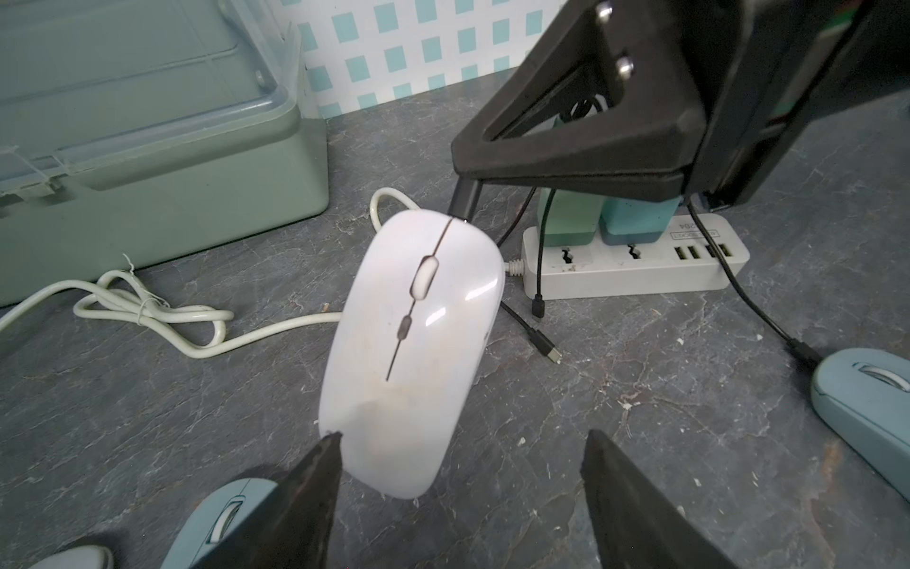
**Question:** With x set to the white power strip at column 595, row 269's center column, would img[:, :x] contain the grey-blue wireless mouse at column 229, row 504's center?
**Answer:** Yes

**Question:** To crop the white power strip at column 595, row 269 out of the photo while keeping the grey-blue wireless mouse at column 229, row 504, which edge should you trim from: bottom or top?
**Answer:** Top

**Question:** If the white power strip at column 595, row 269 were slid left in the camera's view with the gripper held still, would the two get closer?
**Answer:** Yes

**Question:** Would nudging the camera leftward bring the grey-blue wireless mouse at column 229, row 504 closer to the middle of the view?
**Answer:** Yes

